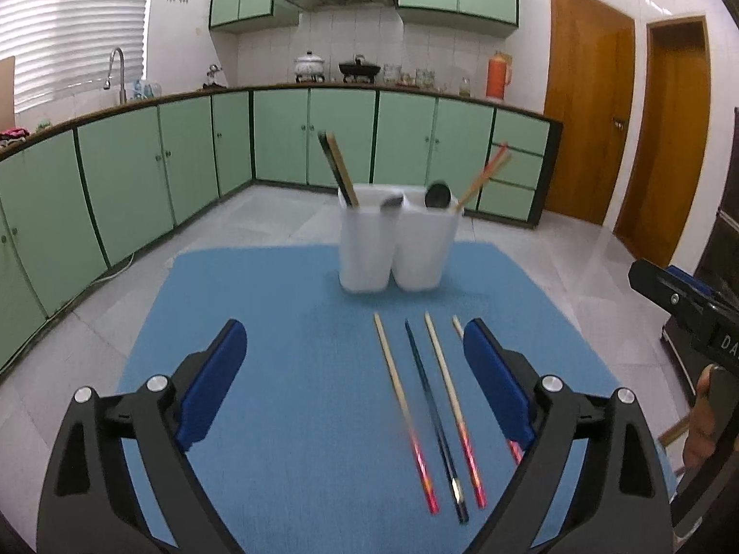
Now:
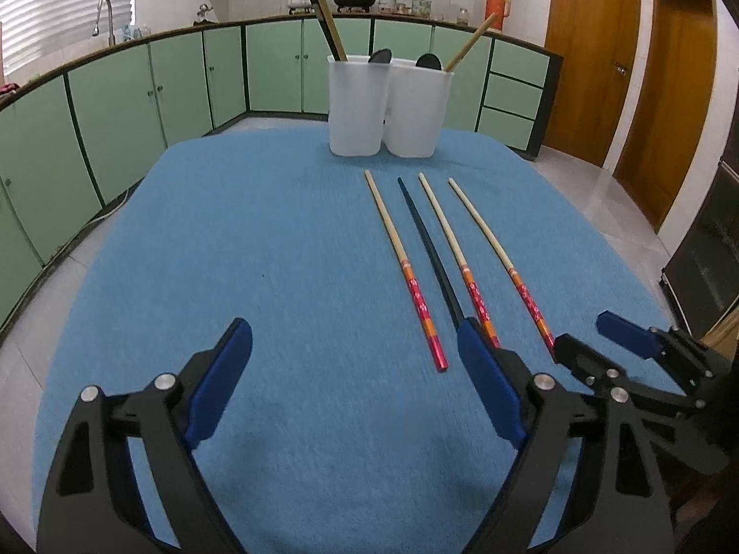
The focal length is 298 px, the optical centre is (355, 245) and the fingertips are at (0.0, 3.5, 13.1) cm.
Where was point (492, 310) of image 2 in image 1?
[480, 461]
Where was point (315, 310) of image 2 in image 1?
[326, 469]
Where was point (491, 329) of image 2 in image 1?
[478, 478]
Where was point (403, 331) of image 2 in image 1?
[405, 485]
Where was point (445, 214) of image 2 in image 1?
[447, 364]
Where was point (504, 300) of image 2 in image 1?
[492, 450]
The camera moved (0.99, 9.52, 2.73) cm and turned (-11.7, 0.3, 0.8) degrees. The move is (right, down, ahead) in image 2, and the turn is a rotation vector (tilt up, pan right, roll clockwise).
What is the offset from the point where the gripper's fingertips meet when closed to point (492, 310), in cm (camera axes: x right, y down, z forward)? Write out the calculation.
In image 1: (480, 461)
Lens distortion: too large to triangulate
Depth by eye ≈ 19.7 cm
Right of the camera ≈ 10.0 cm
Down from the camera ≈ 4.7 cm
Offset = (right, down, depth) − fingertips = (10.0, 4.7, 19.7) − (0.0, 3.5, 13.1) = (10.0, 1.2, 6.6) cm
Is that point where the fingertips would close? no
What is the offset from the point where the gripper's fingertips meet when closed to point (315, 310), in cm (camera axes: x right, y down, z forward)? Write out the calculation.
In image 1: (326, 469)
Lens distortion: too large to triangulate
Depth by eye ≈ 19.3 cm
Right of the camera = (x − centre x) × depth ÷ focal length = (315 − 355) × 19.3 ÷ 298 = -2.6 cm
Down from the camera = (y − centre y) × depth ÷ focal length = (310 − 245) × 19.3 ÷ 298 = 4.2 cm
Offset = (right, down, depth) − fingertips = (-2.6, 4.2, 19.3) − (0.0, 3.5, 13.1) = (-2.6, 0.7, 6.2) cm
Is that point where the fingertips would close? no
